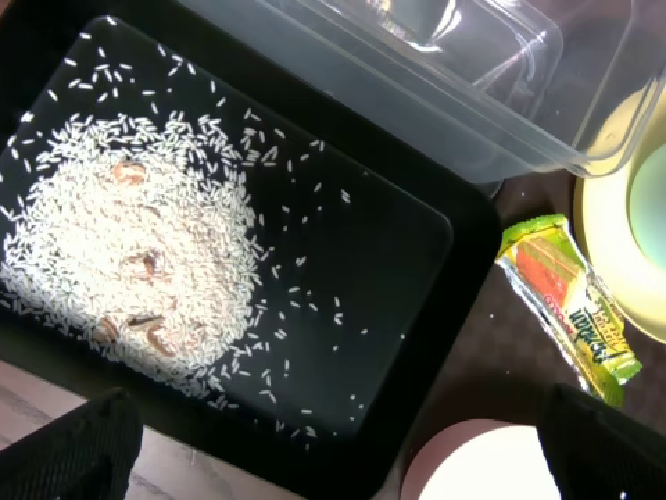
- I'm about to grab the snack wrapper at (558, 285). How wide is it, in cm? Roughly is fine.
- About 5 cm, judging by the image.
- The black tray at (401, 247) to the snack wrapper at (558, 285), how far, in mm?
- They're about 110 mm apart.
